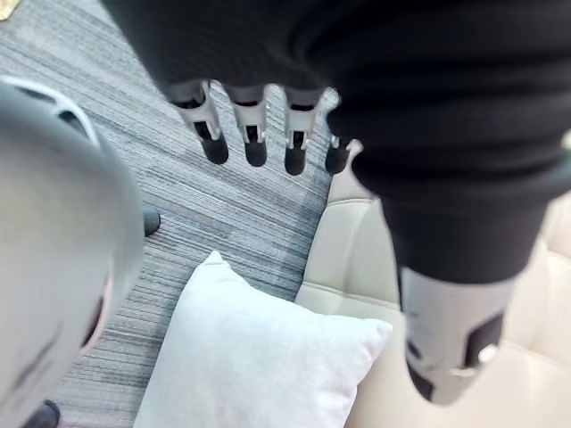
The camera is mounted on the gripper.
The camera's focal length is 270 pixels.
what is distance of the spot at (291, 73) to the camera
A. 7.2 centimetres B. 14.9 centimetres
A

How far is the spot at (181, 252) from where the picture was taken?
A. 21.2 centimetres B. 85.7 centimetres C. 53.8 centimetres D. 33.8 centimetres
C

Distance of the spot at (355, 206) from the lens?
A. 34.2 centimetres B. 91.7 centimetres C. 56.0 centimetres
C

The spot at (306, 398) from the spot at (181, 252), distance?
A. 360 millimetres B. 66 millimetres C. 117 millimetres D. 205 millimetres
A

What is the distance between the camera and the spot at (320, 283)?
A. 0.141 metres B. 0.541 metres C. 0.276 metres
B

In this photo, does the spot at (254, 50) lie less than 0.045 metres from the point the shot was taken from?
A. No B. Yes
A

